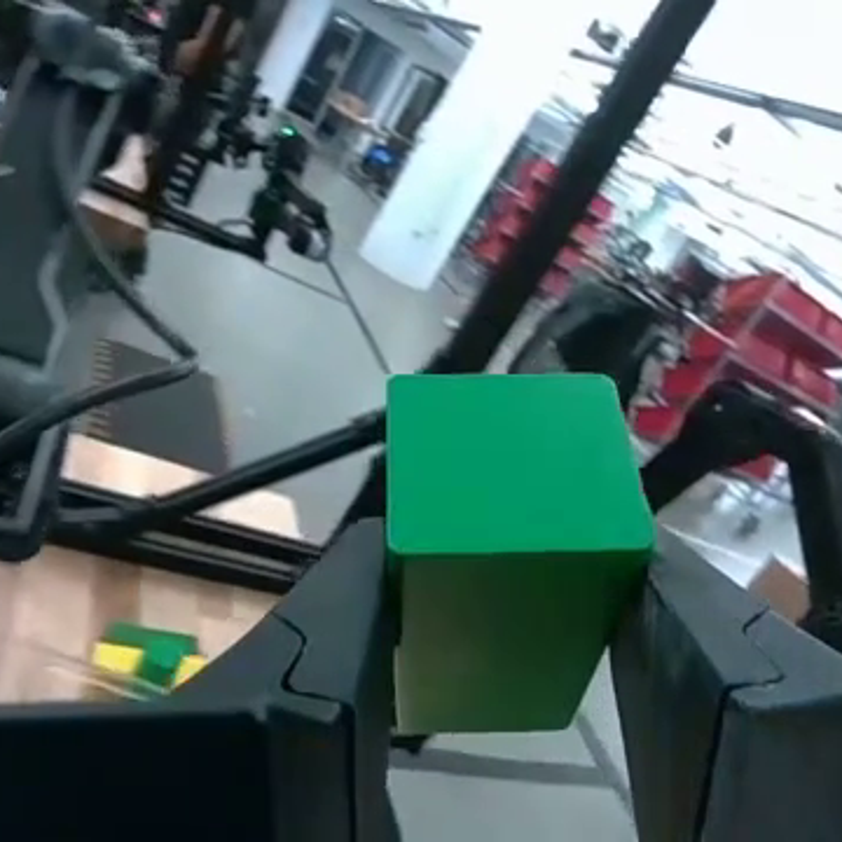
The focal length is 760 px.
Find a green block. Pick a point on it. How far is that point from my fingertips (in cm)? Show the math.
Where the fingertips would meet: at (489, 560), depth ≈ 11.0 cm
Green block: at (513, 550), depth ≈ 8.7 cm
Forward = object depth − fingertip depth = 8.7 − 11.0 = -2.3 cm
Right of the fingertips ≈ 0.1 cm
Down from the fingertips ≈ -0.5 cm
Distance = √(forward² + right² + down²) = √((-2.3)² + 0.1² + (-0.5)²) = 2.4 cm
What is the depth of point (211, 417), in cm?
275.4
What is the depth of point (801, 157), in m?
4.514
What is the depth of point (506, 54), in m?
4.603
